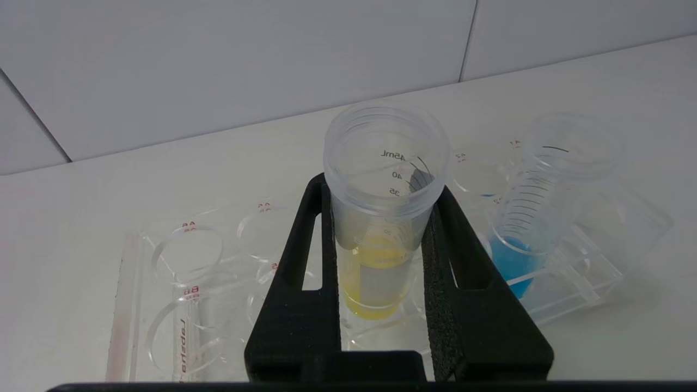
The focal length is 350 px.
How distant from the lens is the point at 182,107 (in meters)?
0.308

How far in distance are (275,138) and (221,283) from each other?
14.9 centimetres

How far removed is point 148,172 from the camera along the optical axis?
0.996 feet

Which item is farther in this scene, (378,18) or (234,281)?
(378,18)

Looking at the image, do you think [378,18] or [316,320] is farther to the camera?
[378,18]

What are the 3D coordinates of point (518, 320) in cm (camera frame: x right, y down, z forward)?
(3.5, 2.6, 7.0)

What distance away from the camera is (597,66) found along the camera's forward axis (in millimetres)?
395

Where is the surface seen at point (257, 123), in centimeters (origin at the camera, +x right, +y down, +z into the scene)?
(-8.5, -6.8, 34.1)

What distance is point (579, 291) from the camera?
214 millimetres

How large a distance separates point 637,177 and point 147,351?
0.371 metres

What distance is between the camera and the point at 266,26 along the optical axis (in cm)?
28.2

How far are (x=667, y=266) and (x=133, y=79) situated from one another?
40.7 cm

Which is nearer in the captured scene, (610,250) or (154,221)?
(610,250)

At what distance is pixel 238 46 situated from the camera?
0.287 meters

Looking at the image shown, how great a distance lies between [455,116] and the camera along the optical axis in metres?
0.336

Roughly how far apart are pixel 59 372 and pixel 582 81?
1.649 feet

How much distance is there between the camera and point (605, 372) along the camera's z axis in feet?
0.601

